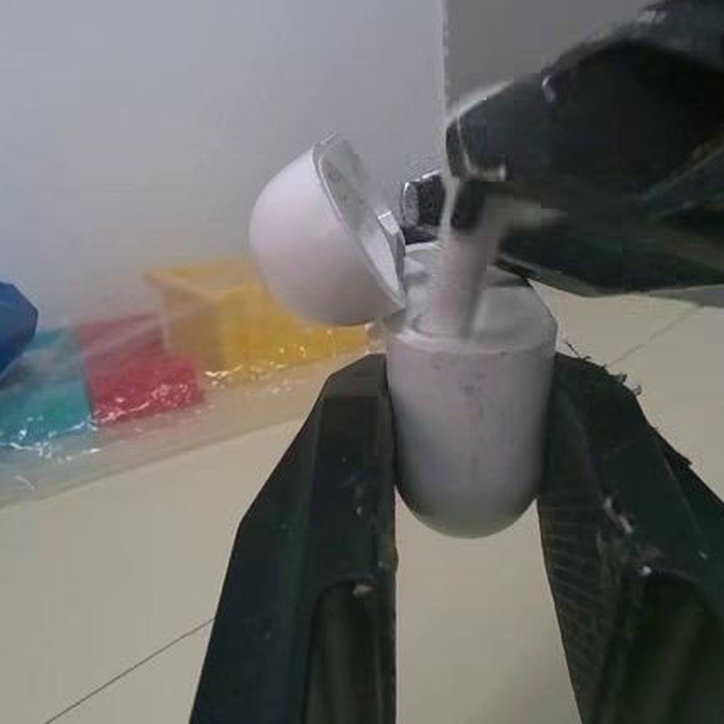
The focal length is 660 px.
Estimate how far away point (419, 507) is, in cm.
8.0
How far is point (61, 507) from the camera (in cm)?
34.3
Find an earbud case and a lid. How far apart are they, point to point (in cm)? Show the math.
Earbud case: at (468, 419), depth ~ 7.5 cm
Lid: at (309, 231), depth ~ 7.0 cm
Offset in the image plane ~ 2.7 cm
Depth offset = 7.5 - 7.0 = 0.5 cm
Distance = sqrt(offset in the image plane**2 + depth offset**2) = sqrt(2.7**2 + 0.5**2) = 2.7 cm
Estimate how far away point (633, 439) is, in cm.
7.0
